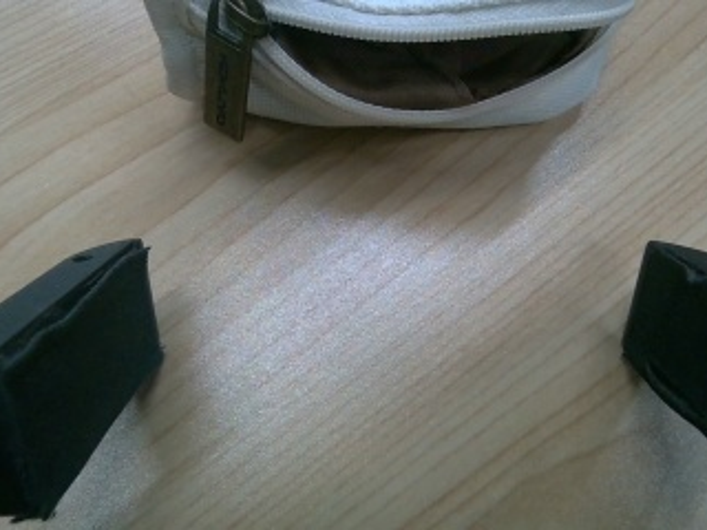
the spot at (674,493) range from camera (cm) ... 8.7
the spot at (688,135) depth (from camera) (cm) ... 11.8
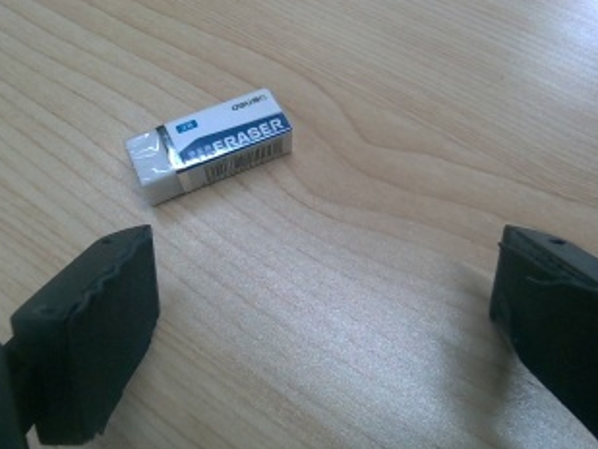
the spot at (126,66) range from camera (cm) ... 14.2
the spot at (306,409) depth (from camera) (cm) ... 9.3
